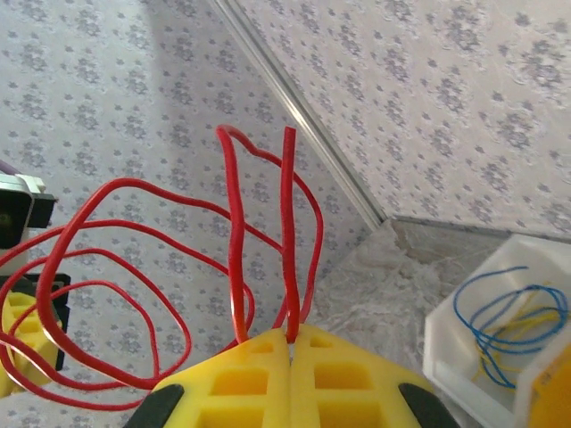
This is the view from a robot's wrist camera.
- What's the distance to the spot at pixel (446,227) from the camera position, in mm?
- 622 millimeters
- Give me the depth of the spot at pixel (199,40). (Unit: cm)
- 71.2 centimeters
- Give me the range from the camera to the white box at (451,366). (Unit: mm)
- 349 millimeters
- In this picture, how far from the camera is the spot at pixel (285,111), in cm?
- 77.4 centimeters
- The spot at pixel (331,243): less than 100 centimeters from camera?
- Yes
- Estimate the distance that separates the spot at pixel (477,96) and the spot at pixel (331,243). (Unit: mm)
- 490 millimeters
